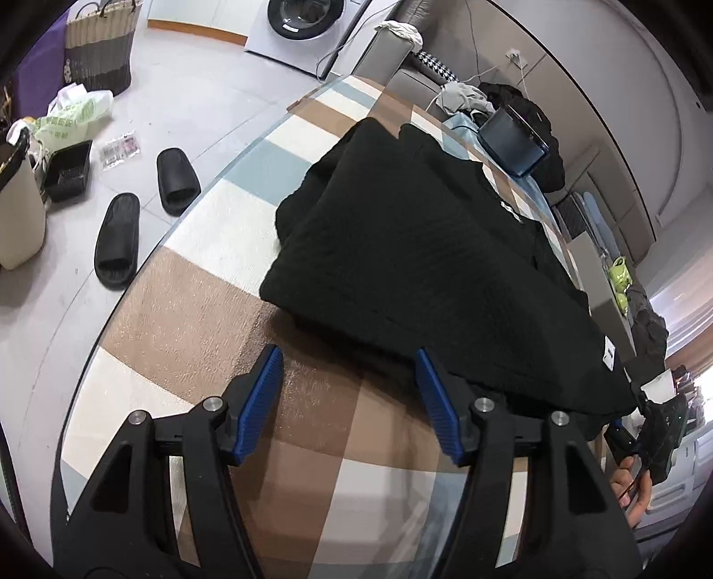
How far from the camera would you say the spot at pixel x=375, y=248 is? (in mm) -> Roughly 156 mm from the viewpoint.
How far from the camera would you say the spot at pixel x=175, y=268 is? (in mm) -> Roughly 142 mm from the viewpoint.
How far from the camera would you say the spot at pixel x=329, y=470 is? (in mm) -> Roughly 127 mm from the viewpoint.
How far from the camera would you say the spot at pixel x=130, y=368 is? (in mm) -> Roughly 104 mm from the viewpoint.
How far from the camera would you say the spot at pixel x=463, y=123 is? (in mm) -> Roughly 1238 mm from the viewpoint.
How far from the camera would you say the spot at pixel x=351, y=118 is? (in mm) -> Roughly 333 mm from the viewpoint.
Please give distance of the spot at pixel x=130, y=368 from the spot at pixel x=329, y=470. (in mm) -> It's about 121 mm.
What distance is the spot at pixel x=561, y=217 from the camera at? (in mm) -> That's 2135 mm.
